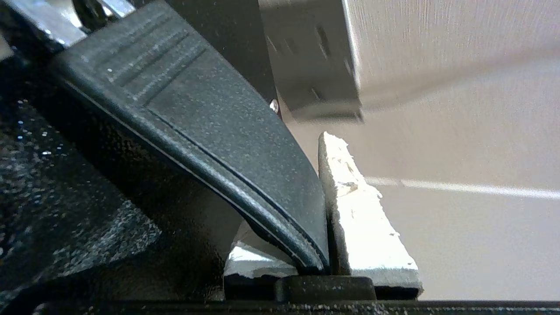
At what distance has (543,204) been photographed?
1.481 feet

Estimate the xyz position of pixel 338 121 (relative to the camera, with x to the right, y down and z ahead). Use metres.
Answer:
(0.074, -0.049, 0.362)

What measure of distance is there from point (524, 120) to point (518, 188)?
22.4 cm

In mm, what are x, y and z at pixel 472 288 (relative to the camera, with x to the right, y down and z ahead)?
(297, 198, 431)

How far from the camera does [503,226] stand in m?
0.455

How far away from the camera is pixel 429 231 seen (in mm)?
486

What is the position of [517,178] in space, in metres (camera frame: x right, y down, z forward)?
(0.376, 0.030, 0.441)

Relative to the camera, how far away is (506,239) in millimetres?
446

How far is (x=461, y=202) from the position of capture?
49.0 cm

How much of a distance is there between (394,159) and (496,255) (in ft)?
0.725

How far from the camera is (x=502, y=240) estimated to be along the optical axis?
44.7 cm

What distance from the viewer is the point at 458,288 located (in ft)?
1.435

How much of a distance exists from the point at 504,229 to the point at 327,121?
0.356m

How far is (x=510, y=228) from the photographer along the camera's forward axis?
0.450 metres

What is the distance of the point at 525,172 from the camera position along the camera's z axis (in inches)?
16.46
